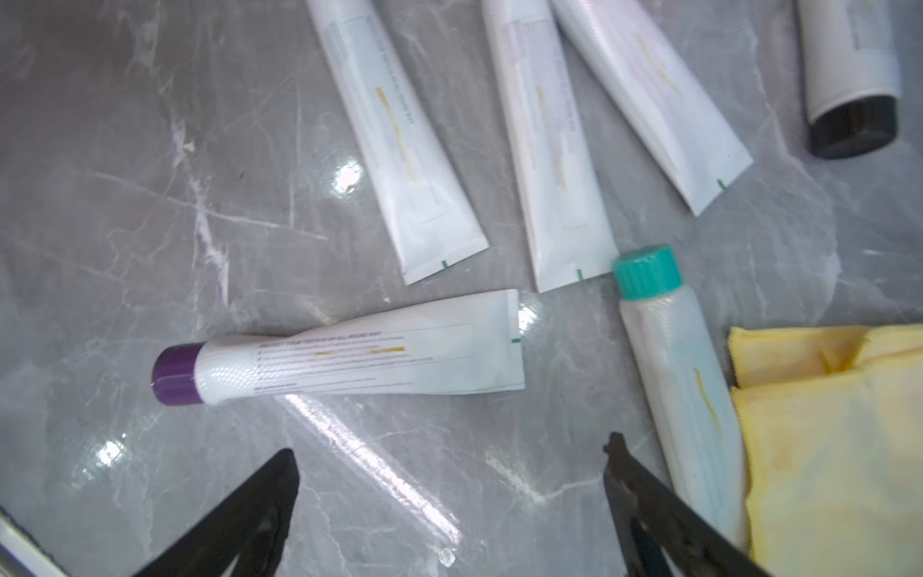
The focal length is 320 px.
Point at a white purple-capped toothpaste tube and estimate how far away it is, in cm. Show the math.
Pixel: (349, 354)
Opposite edges: (152, 371), (520, 339)
Apparent size = √((520 − 152)² + (371 − 339)²) = 369 px
True size ≈ 17.9 cm
Depth = focal length × true size ÷ apparent size = 320 × 17.9 ÷ 369 = 15.5 cm
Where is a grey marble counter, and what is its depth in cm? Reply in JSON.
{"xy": [126, 200], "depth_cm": 18.0}
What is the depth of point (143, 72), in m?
0.186
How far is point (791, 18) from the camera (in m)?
0.197
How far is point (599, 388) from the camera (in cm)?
17.9
